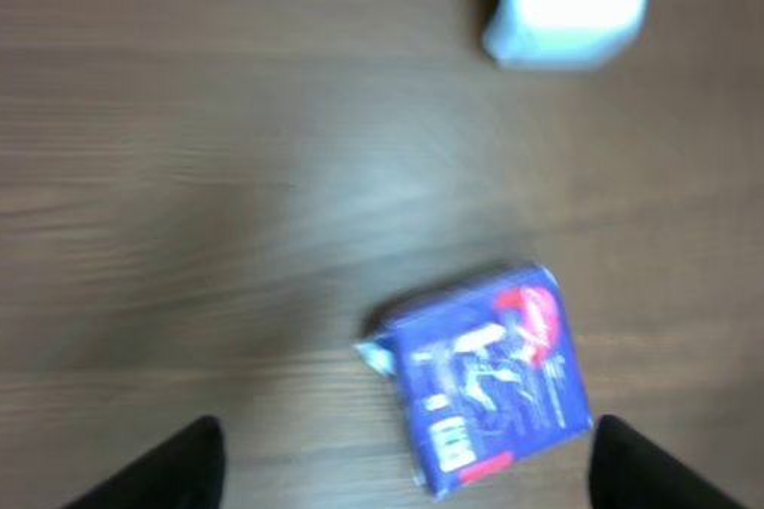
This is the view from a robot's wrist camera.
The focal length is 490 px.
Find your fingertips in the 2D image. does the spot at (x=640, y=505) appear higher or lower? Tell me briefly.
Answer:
In the 2D image, the spot at (x=640, y=505) appears lower than the fingertips.
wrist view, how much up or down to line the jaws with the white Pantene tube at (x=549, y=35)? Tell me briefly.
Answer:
Roughly 7.2 cm up.
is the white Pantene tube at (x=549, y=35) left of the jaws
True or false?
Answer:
False
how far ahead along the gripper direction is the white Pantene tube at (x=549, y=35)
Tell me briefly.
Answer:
28.8 cm ahead.
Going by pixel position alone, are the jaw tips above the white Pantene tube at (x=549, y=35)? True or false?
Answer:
False.
